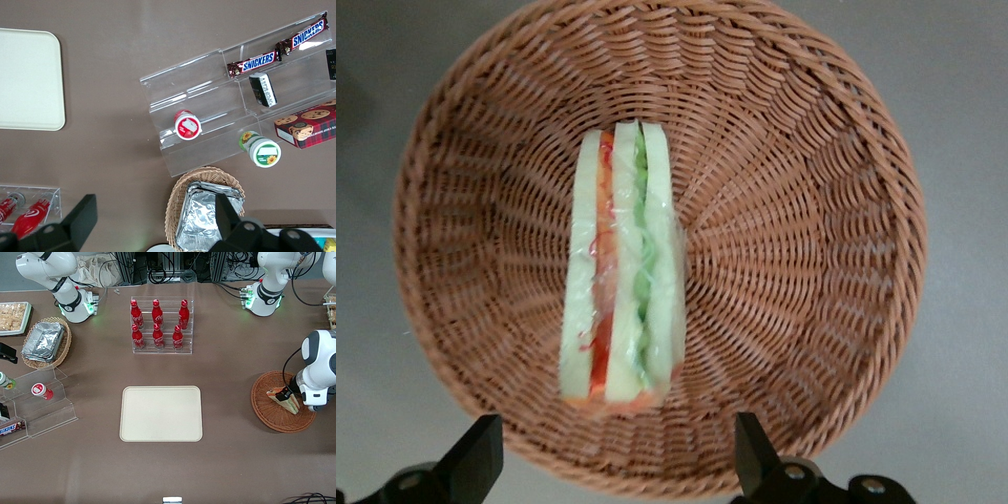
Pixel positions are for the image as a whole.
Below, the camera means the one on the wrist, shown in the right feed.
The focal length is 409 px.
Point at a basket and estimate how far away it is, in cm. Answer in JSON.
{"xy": [830, 211], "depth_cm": 24.4}
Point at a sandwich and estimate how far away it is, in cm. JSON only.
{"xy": [622, 273], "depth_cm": 17.7}
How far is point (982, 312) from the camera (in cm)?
26.9
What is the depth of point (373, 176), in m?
0.282
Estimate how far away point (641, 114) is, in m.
0.243
